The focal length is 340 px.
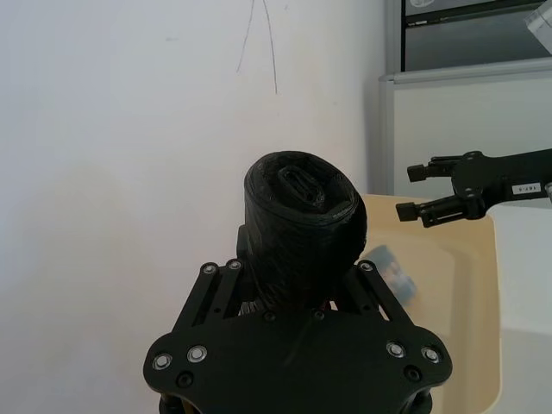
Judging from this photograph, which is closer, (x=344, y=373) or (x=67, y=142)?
(x=344, y=373)

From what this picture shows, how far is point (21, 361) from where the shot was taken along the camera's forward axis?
183 mm

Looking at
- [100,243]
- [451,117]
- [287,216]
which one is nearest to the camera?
[287,216]

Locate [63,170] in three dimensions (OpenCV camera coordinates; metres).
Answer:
(-0.126, -0.022, 0.201)

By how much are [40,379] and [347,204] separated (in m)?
0.20

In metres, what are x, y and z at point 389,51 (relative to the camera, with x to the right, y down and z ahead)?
(0.404, -0.556, 1.195)

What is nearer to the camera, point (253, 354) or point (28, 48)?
point (253, 354)

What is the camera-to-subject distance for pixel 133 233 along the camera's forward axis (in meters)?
0.25

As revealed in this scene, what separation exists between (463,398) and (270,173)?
34.8 cm

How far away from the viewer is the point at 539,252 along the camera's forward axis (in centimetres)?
64.9

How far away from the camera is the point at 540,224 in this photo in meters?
0.74

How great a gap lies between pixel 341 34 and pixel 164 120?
54.6cm

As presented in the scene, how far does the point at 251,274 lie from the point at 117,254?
0.450ft

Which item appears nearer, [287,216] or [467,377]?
[287,216]

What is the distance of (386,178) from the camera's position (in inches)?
39.78

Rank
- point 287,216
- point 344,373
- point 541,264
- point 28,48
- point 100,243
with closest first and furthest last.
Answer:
1. point 344,373
2. point 287,216
3. point 28,48
4. point 100,243
5. point 541,264

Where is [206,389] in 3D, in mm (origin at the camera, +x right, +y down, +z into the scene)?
(-19, 49, 91)

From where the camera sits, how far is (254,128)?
39.9 centimetres

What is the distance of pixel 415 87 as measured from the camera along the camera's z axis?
879mm

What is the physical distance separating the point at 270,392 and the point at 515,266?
2.254 feet

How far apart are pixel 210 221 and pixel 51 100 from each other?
18.2 centimetres

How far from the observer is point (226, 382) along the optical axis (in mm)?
93

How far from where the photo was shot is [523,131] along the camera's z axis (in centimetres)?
82.0
